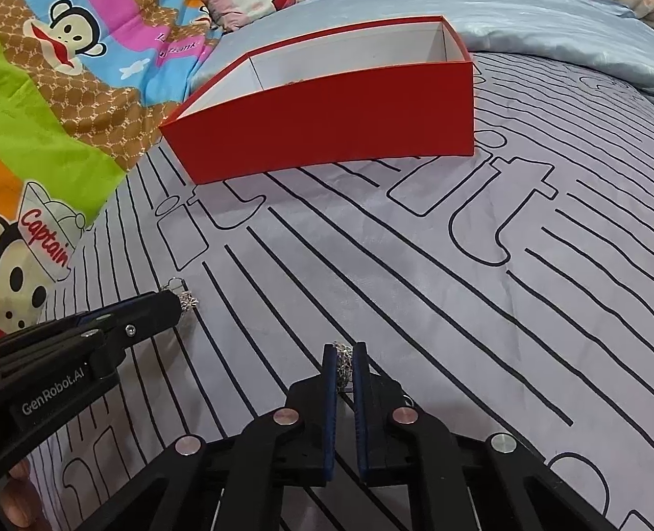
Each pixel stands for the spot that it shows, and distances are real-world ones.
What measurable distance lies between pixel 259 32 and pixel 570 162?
0.652 meters

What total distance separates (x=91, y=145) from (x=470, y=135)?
49.3cm

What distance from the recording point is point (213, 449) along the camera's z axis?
67 millimetres

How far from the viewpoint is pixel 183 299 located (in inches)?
6.39

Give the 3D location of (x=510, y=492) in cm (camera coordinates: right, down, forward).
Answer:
(3.7, 4.7, 4.5)

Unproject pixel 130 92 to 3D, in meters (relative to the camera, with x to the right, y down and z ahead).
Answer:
(-0.332, -0.291, 0.398)

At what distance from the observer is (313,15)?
521mm

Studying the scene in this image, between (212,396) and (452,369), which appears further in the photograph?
(212,396)

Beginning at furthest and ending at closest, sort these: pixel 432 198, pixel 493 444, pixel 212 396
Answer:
pixel 432 198
pixel 212 396
pixel 493 444

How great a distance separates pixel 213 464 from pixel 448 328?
105 millimetres

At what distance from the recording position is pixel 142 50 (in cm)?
45.3

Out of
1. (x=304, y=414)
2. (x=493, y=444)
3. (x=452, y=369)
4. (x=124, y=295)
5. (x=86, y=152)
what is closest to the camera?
(x=493, y=444)

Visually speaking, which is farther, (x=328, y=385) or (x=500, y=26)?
(x=500, y=26)

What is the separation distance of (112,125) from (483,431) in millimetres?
580

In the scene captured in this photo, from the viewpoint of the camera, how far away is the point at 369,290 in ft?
0.489

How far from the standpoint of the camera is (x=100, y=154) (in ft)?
1.175

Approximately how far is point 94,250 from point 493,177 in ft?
1.139

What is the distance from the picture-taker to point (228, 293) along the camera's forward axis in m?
0.173

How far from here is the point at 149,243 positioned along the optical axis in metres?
0.228

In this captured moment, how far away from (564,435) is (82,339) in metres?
0.172

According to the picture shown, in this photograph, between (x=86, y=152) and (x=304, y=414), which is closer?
(x=304, y=414)

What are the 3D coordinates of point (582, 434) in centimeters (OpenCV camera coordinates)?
(9.9, 6.5, 8.0)

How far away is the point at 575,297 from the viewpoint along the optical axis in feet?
0.368
